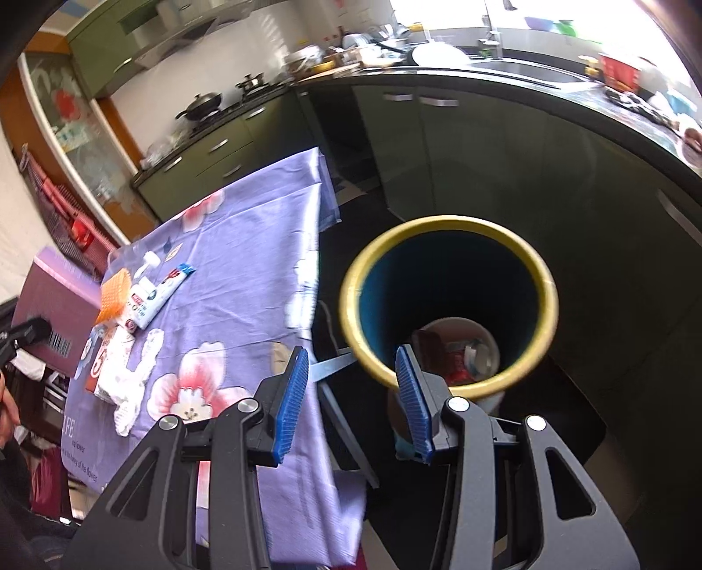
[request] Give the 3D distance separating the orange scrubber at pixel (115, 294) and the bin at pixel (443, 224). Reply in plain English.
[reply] That's roughly 47.7cm.
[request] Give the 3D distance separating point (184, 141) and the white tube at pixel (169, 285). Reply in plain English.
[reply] That's roughly 176.5cm.
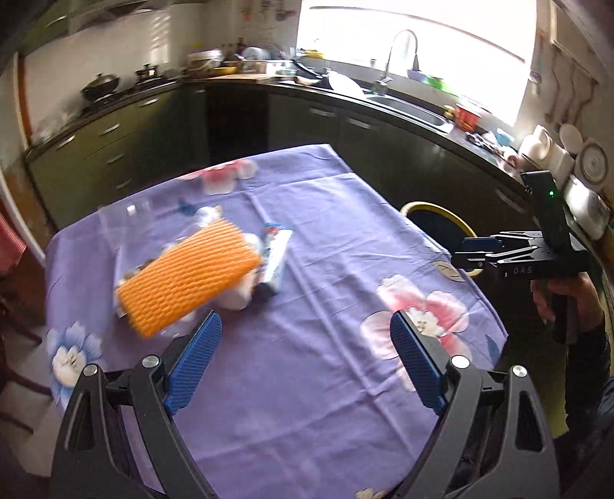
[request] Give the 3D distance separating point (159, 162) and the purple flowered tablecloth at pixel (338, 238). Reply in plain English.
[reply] That's roughly 174.7cm.
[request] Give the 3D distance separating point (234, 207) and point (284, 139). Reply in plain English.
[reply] That's roughly 84.9cm.
